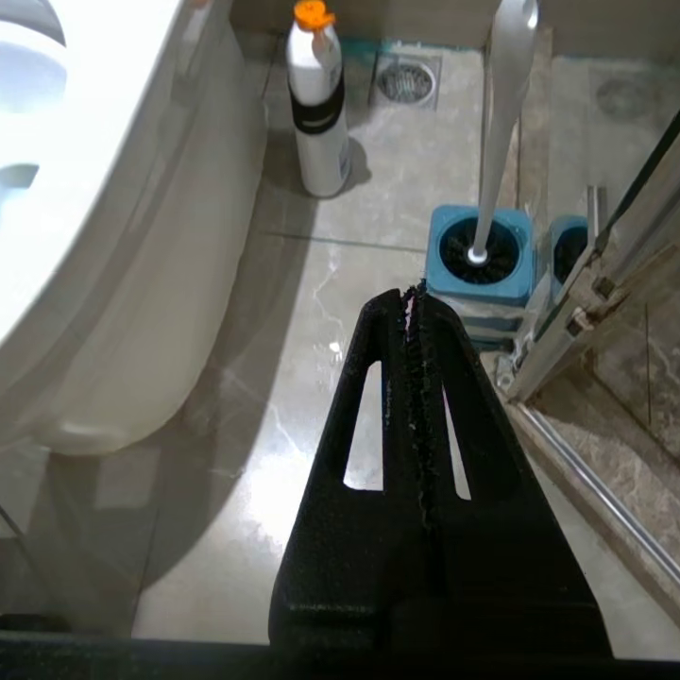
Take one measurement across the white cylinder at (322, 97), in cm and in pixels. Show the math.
True span: about 5.8 cm
Edges: (292, 100), (343, 96)
Span in pixels = sqrt((343 - 292)^2 + (100 - 96)^2) = 51 px
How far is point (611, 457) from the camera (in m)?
0.64
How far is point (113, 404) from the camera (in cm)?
61.9
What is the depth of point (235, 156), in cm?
74.3
